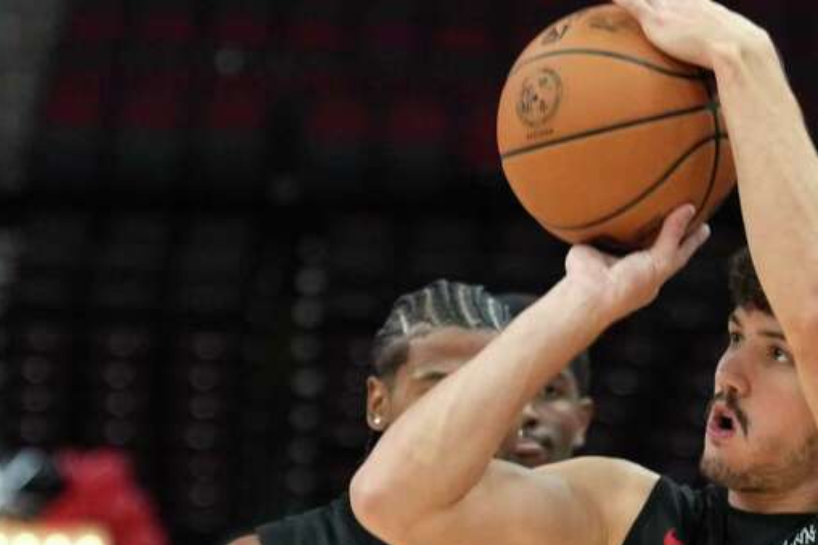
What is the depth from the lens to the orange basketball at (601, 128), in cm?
605.1
